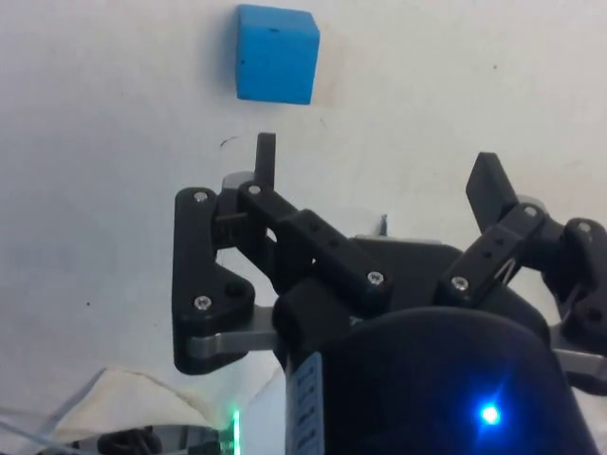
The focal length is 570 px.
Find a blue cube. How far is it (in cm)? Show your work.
Location: (279, 40)
Opposite edges: (237, 51), (316, 57)
Size in pixels = √((316 − 237)² + (57 − 51)²) = 79 px
Real size ≈ 5.1 cm
Depth = focal length × real size ÷ size in pixels = 570 × 5.1 ÷ 79 = 36.8 cm
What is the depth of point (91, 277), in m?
0.529
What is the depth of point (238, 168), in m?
0.478
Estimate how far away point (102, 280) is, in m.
0.533
